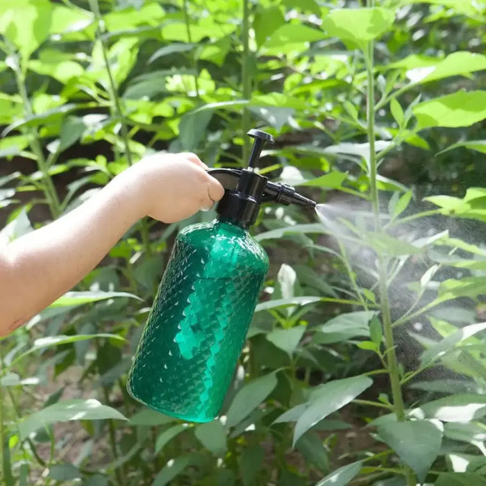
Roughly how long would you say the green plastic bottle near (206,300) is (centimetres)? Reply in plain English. At its longest, the green plastic bottle near (206,300) measures roughly 29.2 centimetres.
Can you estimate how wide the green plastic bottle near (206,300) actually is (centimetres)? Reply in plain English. The physical width of the green plastic bottle near (206,300) comes out to 9.4 centimetres.
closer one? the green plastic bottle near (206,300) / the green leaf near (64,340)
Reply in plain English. In this photo, of the green plastic bottle near (206,300) and the green leaf near (64,340), the one closer to the camera is the green plastic bottle.
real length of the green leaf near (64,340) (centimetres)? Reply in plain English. Measured along its longest side, the green leaf near (64,340) is about 13.8 centimetres.
